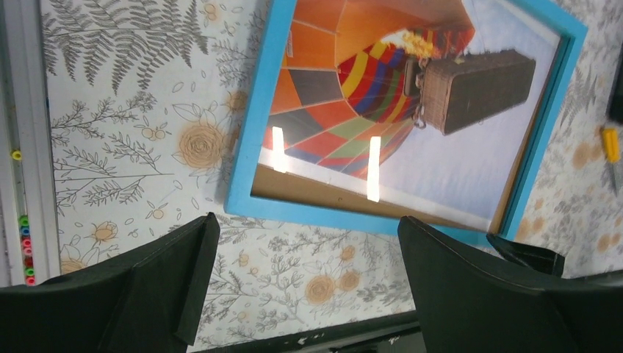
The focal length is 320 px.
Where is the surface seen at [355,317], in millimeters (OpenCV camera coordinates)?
(56, 183, 420)

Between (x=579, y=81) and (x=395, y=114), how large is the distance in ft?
1.160

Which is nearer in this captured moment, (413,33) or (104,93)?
(104,93)

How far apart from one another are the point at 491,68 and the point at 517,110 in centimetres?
8.2

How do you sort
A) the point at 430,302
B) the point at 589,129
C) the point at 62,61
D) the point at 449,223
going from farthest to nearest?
the point at 589,129, the point at 449,223, the point at 62,61, the point at 430,302

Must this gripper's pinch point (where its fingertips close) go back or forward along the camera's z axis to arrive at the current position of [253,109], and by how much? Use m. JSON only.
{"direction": "forward", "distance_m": 0.142}

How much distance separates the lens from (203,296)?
129 mm

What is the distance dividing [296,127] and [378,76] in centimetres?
11.3

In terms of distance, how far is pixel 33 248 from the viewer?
0.305m

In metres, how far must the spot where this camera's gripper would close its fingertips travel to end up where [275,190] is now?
0.192

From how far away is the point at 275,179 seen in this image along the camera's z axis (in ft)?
1.100

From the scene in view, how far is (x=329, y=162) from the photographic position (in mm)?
357

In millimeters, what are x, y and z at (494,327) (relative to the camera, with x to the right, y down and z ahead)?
(41, 34, 71)

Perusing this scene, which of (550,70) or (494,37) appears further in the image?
(550,70)

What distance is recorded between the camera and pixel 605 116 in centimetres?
53.9

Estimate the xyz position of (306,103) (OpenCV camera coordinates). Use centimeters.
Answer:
(-0.7, -8.0, 33.3)

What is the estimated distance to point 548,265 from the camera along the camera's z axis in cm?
37.6

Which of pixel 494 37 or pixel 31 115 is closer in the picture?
pixel 31 115

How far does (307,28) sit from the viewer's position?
315 mm

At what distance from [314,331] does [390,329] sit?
0.121 m

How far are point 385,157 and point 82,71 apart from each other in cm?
31.0

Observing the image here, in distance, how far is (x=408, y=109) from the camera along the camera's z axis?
0.381 metres

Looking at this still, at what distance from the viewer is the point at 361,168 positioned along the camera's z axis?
1.223ft

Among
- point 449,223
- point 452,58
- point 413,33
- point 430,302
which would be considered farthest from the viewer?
point 449,223

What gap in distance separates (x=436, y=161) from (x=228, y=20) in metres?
0.296

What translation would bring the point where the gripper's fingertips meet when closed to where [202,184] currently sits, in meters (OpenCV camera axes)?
(-0.107, -0.014, 0.162)

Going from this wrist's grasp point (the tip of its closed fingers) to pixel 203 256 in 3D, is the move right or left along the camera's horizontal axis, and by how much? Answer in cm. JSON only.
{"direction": "left", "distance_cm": 4.2}
